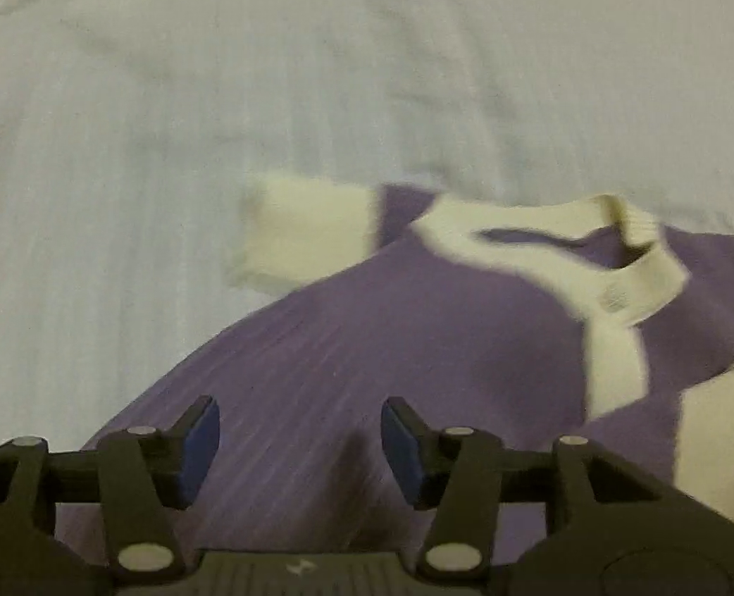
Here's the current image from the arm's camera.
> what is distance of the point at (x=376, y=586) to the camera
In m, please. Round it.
It's about 0.06 metres away.
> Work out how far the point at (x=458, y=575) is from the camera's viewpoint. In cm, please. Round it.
6 centimetres from the camera.
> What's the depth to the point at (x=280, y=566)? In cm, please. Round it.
I'd say 6 centimetres.
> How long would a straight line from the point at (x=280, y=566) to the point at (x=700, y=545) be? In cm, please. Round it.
Best guess: 6 centimetres.
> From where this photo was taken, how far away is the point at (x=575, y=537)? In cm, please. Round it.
Close to 7 centimetres.
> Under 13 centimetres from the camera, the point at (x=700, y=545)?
yes
